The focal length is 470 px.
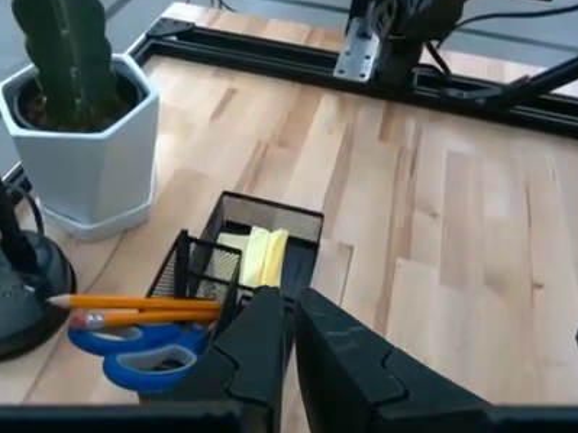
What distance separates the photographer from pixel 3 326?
1.176 feet

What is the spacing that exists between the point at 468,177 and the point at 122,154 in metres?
0.40

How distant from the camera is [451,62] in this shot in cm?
75.1

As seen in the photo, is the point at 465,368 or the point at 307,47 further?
the point at 307,47

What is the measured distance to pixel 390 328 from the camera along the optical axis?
43.4 centimetres

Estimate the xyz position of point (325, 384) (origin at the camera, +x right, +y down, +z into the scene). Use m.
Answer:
(0.006, 0.028, 0.077)

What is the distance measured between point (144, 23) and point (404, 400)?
2651mm

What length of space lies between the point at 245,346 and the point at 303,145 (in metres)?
0.53

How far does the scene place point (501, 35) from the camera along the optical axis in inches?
98.15

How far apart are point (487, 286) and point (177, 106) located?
0.43 meters

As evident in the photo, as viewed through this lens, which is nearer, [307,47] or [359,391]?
[359,391]

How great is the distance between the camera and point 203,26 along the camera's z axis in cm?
74.0

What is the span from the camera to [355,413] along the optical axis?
6.4 centimetres

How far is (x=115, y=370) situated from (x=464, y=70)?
27.17 inches

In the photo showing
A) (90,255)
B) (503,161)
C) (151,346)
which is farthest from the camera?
(503,161)

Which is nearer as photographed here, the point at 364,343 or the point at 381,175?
the point at 364,343

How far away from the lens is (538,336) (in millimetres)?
444

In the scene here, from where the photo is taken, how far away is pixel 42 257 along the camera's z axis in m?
0.41

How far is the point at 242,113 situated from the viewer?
24.69 inches

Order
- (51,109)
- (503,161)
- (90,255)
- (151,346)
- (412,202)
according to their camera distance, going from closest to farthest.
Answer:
(151,346) < (51,109) < (90,255) < (412,202) < (503,161)

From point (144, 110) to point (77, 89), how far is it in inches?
2.21

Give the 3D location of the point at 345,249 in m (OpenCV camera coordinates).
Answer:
(0.057, 0.034, 0.489)

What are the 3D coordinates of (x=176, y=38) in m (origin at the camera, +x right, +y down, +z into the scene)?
(-0.174, -0.273, 0.711)
